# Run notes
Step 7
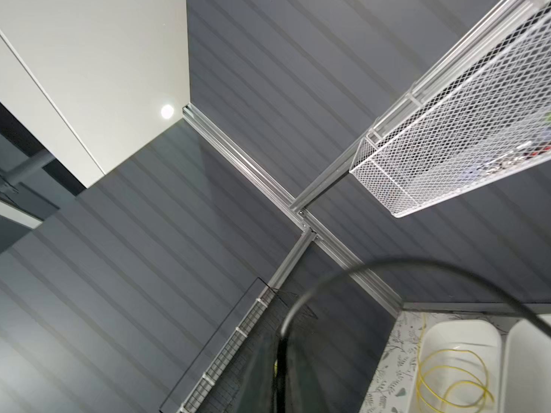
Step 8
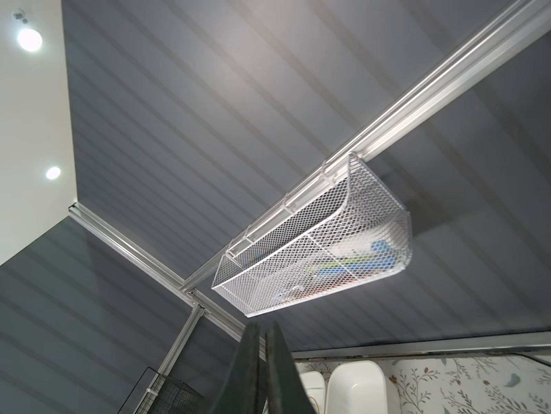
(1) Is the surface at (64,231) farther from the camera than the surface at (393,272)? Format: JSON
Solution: {"result": true}
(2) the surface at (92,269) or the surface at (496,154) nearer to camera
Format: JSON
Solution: {"result": "surface at (496,154)"}
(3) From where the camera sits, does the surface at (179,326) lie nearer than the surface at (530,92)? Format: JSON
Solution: {"result": false}
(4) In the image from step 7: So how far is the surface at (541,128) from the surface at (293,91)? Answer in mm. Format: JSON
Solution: {"result_mm": 400}
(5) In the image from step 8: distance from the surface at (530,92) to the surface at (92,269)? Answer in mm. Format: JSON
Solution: {"result_mm": 1058}
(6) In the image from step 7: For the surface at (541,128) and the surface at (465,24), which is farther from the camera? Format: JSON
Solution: {"result": "surface at (465,24)"}
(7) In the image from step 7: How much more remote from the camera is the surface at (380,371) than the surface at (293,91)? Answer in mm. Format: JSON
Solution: {"result_mm": 169}
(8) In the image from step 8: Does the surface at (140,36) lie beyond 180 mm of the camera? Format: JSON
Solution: {"result": true}
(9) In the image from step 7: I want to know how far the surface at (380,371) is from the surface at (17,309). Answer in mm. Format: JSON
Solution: {"result_mm": 910}
